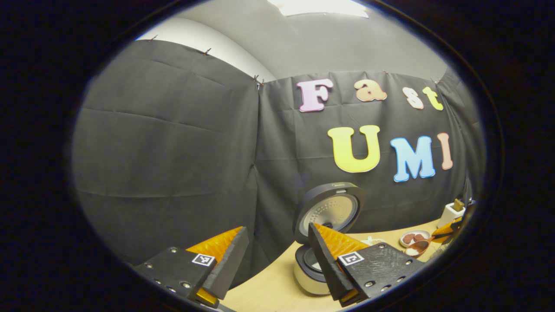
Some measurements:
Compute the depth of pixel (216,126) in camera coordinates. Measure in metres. ~0.784m
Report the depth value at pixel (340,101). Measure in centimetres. ~87.4cm
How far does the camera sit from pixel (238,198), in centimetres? ~83.2cm
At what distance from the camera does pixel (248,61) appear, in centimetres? ~238.6cm
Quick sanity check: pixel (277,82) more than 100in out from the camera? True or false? False
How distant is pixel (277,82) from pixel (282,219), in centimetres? ~134.4cm
